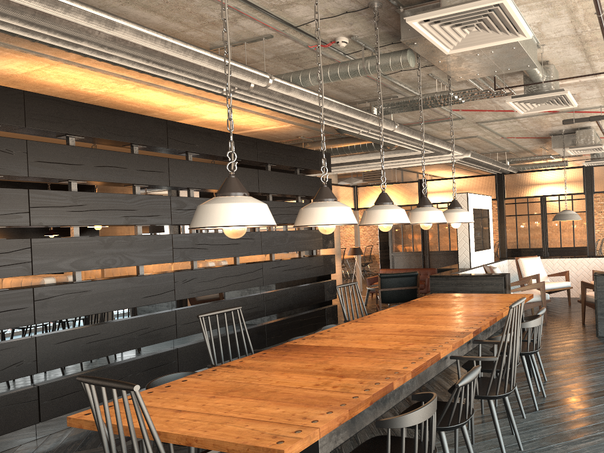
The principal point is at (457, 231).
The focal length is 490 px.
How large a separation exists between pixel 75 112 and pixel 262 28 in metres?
1.89

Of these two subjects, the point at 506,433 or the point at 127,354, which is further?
the point at 127,354

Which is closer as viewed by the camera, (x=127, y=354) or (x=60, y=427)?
(x=60, y=427)

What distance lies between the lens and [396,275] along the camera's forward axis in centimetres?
852

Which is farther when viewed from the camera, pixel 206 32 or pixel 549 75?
pixel 549 75

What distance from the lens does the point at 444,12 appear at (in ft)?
9.02

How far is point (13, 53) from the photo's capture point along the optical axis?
3.99 meters

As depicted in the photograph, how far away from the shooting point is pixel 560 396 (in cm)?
427

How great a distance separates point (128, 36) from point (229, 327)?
3662 mm

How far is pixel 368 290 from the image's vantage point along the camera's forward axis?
10221mm

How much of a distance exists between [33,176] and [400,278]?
5.45m

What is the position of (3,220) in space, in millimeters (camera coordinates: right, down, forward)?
(-3405, -84, 3682)

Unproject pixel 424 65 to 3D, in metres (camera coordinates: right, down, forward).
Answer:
(-0.32, -1.61, 4.76)

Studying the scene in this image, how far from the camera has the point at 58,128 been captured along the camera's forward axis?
4044mm

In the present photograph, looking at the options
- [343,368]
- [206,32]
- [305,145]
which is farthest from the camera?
[305,145]

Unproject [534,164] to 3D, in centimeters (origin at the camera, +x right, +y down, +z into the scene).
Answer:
(183, -158, 1166)

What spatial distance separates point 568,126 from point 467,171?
603 cm

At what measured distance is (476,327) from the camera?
3.54m

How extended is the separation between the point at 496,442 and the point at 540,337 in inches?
40.2

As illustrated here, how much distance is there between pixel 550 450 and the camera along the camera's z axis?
10.7 feet

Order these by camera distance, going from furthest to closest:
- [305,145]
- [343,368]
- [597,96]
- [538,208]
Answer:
[538,208]
[305,145]
[597,96]
[343,368]

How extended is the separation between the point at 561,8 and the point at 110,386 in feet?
11.6

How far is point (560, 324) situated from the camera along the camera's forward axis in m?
7.37
